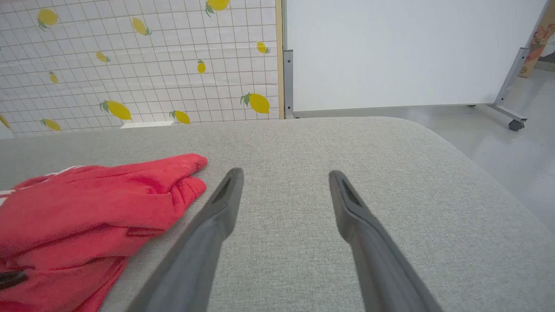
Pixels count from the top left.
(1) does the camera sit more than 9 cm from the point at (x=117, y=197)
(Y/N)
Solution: Y.
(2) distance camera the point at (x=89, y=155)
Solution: 32.8 cm.
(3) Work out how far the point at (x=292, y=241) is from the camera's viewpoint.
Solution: 20.1 cm.
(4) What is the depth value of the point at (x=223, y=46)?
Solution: 77.4 cm.
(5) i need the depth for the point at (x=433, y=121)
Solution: 110.3 cm.
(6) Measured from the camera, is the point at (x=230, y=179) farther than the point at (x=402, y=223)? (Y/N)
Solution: N.
